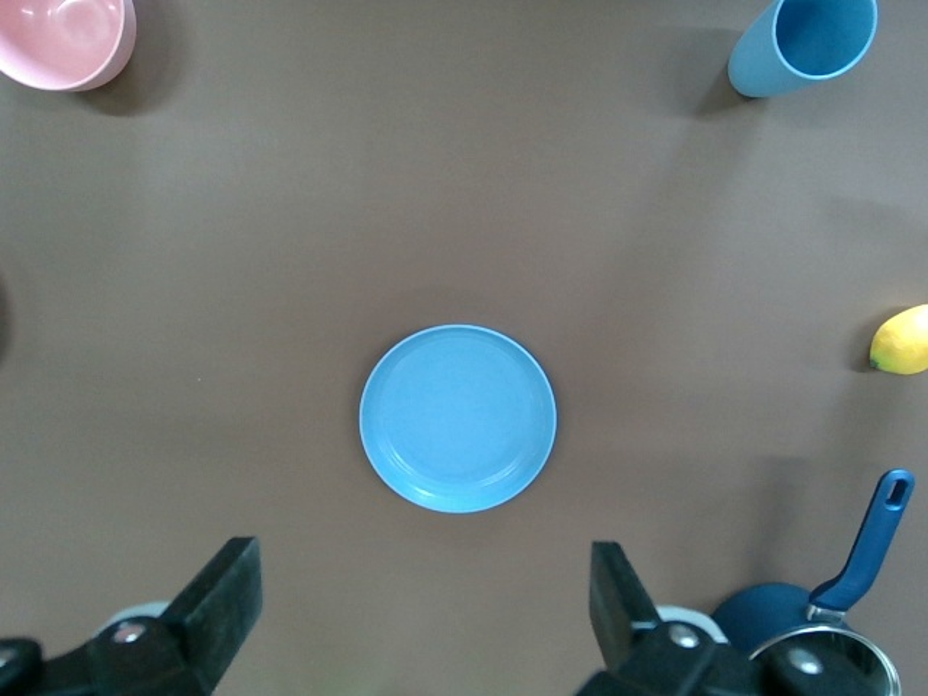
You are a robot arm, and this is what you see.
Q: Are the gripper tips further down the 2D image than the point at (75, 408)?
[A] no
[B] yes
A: B
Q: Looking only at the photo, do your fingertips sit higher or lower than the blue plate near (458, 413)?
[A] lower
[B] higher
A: A
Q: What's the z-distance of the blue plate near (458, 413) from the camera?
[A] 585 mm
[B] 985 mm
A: A
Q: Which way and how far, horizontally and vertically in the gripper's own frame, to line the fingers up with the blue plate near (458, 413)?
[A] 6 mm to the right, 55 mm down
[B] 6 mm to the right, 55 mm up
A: A
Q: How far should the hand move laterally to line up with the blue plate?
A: 6 mm to the right.
